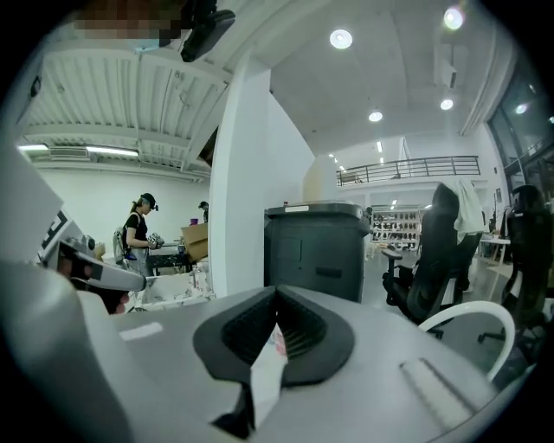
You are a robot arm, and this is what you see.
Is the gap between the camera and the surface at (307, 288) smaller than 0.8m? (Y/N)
Y
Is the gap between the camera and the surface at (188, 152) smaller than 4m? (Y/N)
Y
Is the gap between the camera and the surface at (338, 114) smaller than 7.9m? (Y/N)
Y
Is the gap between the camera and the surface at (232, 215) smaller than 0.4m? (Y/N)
N
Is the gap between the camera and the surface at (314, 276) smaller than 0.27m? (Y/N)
N
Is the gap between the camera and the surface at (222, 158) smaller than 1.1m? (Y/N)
Y
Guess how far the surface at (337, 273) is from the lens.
Around 0.539m.
